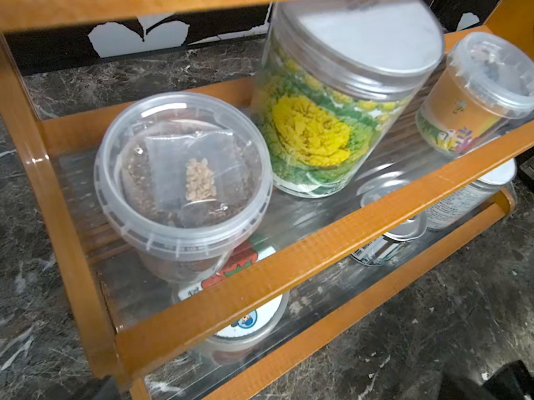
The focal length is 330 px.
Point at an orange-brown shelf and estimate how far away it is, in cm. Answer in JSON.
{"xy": [326, 245], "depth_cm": 20.1}
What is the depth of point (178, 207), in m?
0.13
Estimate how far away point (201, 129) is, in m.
0.15
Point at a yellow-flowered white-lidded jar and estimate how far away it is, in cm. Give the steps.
Position in the image: (331, 111)
Edges: (269, 31), (392, 125)
Span in pixels = sqrt((392 - 269)^2 + (125 - 31)^2) = 155 px
Physical span: about 7.5 cm
Distance from the camera = focal length * physical span / span in pixels = 330 * 7.5 / 155 = 16.0 cm
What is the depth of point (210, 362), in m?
0.29
